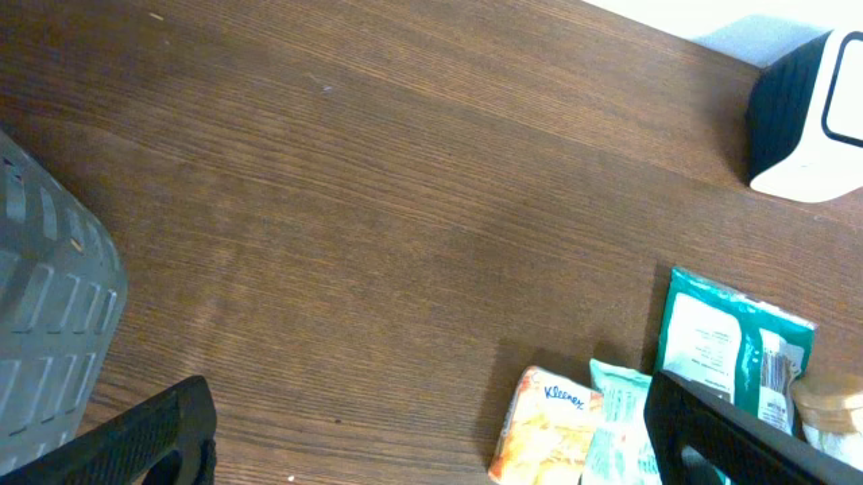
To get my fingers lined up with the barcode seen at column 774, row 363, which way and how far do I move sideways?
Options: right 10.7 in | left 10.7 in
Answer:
right 10.7 in
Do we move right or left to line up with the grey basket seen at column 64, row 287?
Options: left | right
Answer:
left
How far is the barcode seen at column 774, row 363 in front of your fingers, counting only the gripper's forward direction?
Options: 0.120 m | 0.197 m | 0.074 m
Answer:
0.197 m
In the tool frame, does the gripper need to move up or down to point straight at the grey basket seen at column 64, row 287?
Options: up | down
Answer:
down
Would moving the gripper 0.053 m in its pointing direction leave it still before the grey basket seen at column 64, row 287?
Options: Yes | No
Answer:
Yes
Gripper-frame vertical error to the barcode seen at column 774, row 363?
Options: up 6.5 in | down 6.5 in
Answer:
down 6.5 in
